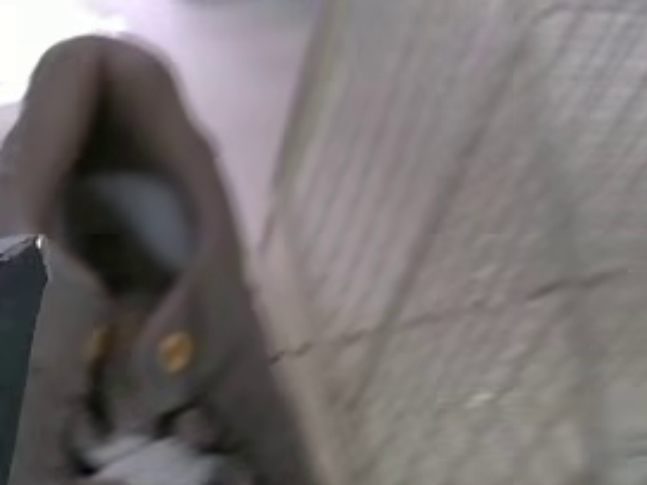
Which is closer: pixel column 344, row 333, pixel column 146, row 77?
pixel column 146, row 77
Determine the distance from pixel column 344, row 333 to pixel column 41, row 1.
7.7 in
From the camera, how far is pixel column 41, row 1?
15.1 in
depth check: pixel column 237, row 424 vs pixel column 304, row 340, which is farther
pixel column 304, row 340
